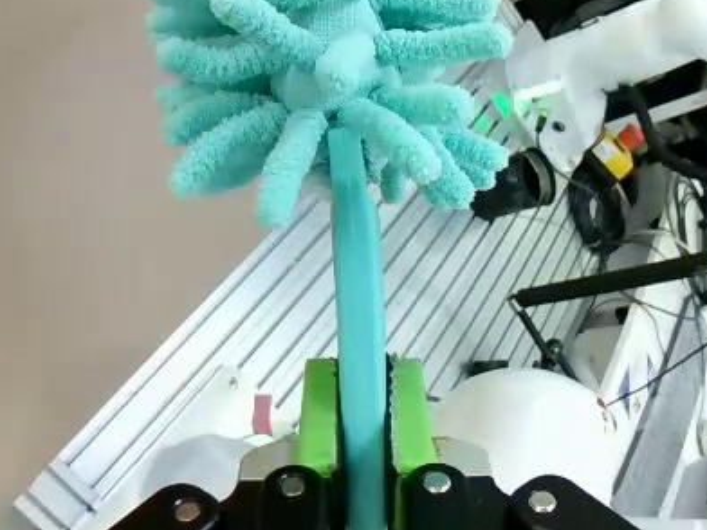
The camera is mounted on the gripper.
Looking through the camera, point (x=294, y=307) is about 69.5 centimetres away.
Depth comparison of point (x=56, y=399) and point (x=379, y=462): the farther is point (x=56, y=399).
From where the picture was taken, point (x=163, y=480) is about 53.0 centimetres away.
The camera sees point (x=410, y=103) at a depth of 12.8 centimetres.
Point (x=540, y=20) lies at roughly 229.3 centimetres from the camera.
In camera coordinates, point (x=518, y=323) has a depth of 93.9 centimetres.
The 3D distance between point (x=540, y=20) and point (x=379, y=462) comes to 246.8 centimetres.
